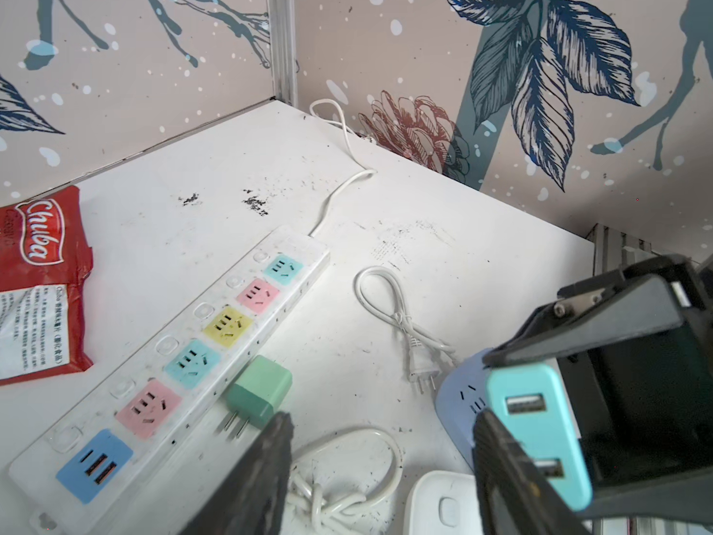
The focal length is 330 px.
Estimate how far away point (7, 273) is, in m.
0.29
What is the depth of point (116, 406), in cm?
26.1
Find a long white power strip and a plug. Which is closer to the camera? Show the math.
Long white power strip: pixel (118, 435), depth ≈ 24.8 cm
Plug: pixel (256, 395), depth ≈ 28.5 cm
Depths: 24.8 < 28.5
Answer: long white power strip
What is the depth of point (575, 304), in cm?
16.8
